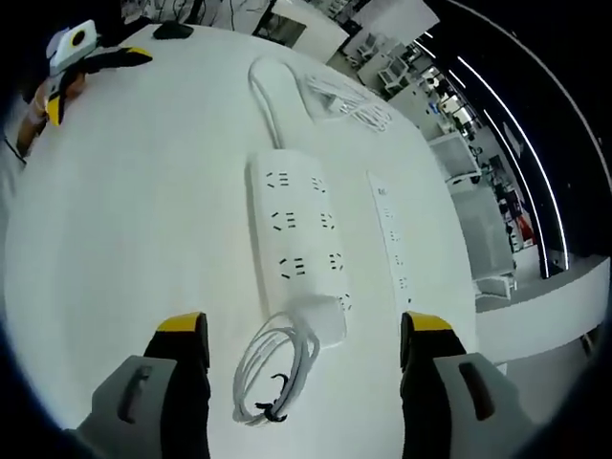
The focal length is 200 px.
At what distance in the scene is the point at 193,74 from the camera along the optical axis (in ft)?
0.717

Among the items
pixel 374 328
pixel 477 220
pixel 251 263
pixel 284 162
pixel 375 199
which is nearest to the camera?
pixel 251 263

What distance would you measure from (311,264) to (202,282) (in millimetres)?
105

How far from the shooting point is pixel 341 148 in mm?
342

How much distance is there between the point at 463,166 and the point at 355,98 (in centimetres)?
145.4

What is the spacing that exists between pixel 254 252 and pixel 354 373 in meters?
0.201

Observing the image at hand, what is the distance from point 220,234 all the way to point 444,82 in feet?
16.389

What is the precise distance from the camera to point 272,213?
0.197m

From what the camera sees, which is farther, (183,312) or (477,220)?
(477,220)

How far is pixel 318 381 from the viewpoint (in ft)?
0.604

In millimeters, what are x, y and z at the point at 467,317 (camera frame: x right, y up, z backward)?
(572, -312, -490)

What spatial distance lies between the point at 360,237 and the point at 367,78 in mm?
3647

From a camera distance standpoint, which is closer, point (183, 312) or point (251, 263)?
point (183, 312)

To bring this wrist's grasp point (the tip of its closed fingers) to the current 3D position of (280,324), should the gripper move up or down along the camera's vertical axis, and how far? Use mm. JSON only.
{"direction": "down", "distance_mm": 34}

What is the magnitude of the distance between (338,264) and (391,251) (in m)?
0.156

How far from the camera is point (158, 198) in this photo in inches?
6.24

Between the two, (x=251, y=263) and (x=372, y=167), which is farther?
(x=372, y=167)

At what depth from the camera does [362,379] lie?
0.213 meters

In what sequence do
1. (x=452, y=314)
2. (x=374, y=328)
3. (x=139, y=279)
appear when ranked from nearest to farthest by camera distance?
(x=139, y=279) < (x=374, y=328) < (x=452, y=314)

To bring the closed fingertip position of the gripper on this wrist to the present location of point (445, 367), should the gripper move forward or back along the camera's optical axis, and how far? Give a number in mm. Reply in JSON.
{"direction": "back", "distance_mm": 77}

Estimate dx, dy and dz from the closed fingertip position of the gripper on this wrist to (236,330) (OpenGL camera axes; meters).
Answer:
(-0.074, -0.038, -0.036)

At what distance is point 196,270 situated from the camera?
16.2 cm

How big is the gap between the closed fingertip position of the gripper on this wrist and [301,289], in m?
0.055

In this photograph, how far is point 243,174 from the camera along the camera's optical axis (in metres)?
0.219

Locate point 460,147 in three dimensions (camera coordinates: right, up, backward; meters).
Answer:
(1.200, 0.631, -1.123)

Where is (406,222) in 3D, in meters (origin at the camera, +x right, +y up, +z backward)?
(0.214, 0.015, -0.387)

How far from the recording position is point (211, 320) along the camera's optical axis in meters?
0.155
